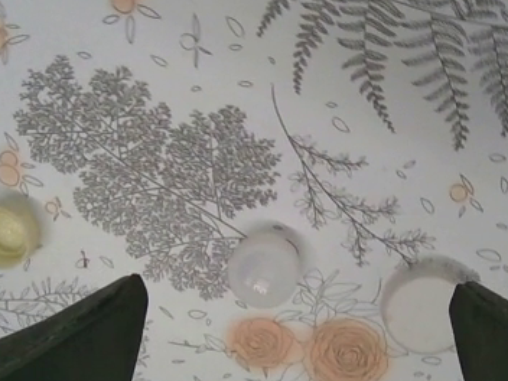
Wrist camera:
If I'm looking through this camera, how far away is the pale yellow cap located at <3, 230>? No need to be exact. -> 25 cm.
Should the jaws be shifted right to match up with the whitish cap located at <266, 266>? -> No.
How big is the sideways gap from the hand to the white cap located at <426, 305>, and which way? No need to be exact. -> Right 6 cm.
State the lateral offset of the pale yellow cap located at <3, 230> with respect to the gripper tips. No need to be exact. -> Left 13 cm.
Along the viewing direction, how far away is the whitish cap located at <266, 266>? No need to be exact. -> 25 cm.
i need the depth for the white cap located at <426, 305>
No need to be exact. -> 24 cm.
